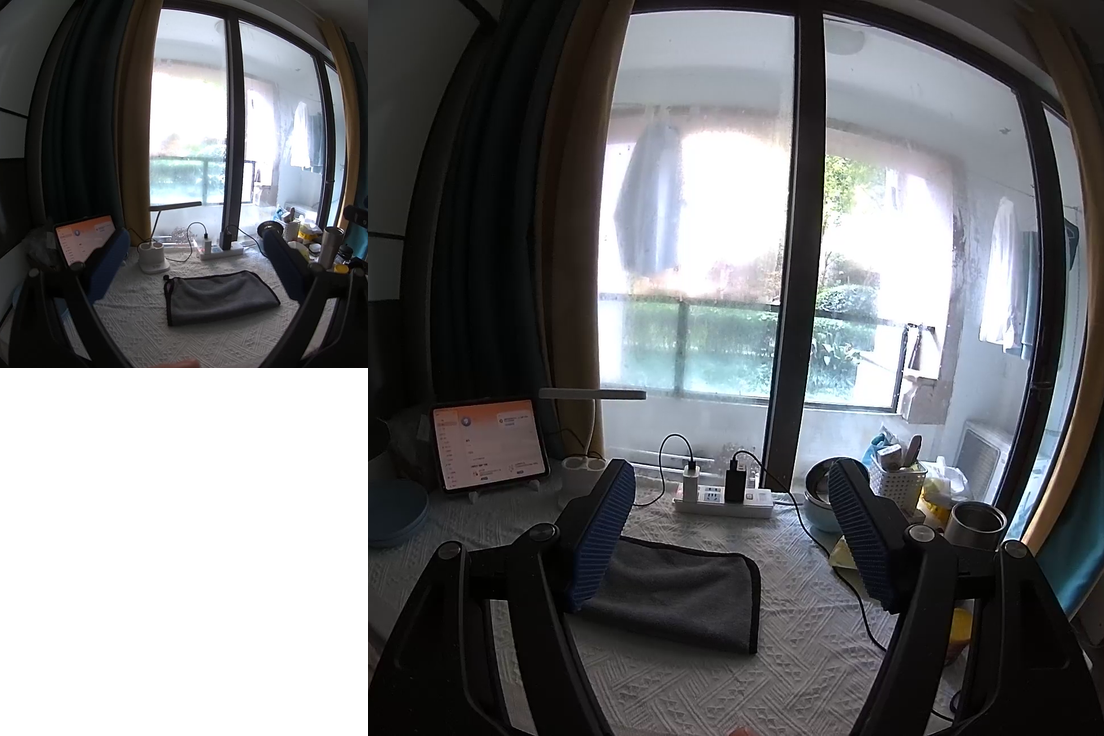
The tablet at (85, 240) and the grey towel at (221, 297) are 17.7 in apart.
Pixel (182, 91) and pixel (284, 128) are 24.7 in apart.
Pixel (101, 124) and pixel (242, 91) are 26.3 in apart.
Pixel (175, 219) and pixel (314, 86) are 54.9 in apart.
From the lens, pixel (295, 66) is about 32.6 in away.
